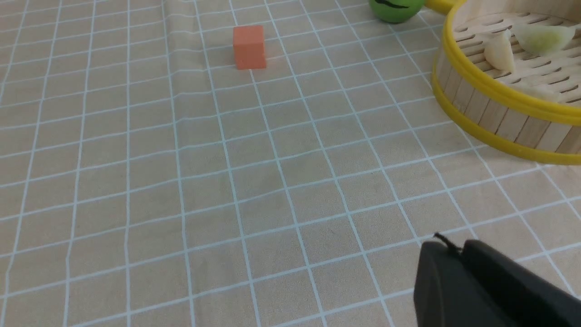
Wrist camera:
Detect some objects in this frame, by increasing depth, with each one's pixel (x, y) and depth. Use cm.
round wooden basket: [475, 95], 39.0 cm
pale green vegetable: [498, 52], 43.4 cm
pale green vegetable: [535, 39], 44.9 cm
red block: [248, 41], 46.7 cm

